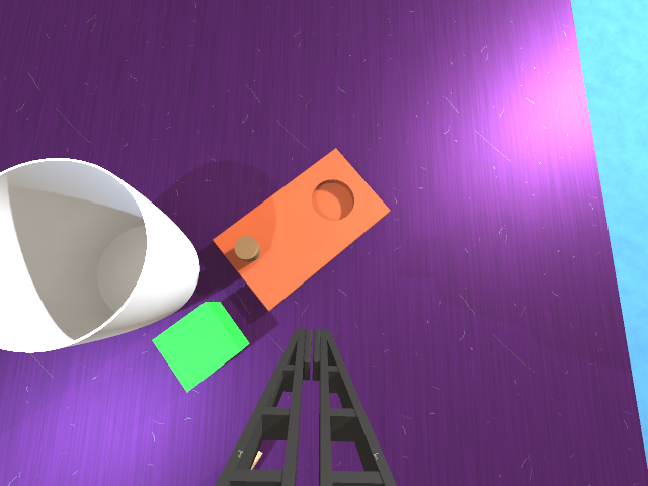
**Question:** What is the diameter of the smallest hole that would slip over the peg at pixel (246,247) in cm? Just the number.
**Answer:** 1.6

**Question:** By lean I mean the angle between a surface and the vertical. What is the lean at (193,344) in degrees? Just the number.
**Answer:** 90

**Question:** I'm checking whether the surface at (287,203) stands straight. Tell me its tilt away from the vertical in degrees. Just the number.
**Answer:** 90

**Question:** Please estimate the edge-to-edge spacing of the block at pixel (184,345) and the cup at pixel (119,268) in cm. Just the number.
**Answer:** 0.9

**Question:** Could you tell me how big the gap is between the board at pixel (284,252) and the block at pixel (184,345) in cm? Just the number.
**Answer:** 2.4

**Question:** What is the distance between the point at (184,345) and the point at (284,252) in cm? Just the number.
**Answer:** 8.7

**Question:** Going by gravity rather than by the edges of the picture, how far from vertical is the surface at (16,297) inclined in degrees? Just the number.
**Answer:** 3

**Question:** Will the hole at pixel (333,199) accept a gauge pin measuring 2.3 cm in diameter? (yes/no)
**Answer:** yes

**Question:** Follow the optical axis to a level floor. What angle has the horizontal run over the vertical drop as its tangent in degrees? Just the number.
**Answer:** 12

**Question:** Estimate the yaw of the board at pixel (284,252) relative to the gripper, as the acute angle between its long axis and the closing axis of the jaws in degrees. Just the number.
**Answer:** 42

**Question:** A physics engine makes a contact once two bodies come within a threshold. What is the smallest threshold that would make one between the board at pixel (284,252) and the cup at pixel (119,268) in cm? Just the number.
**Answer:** 1.4

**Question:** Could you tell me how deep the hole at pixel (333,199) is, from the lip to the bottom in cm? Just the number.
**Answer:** 0.7

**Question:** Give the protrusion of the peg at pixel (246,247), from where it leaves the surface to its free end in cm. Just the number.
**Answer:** 1.4

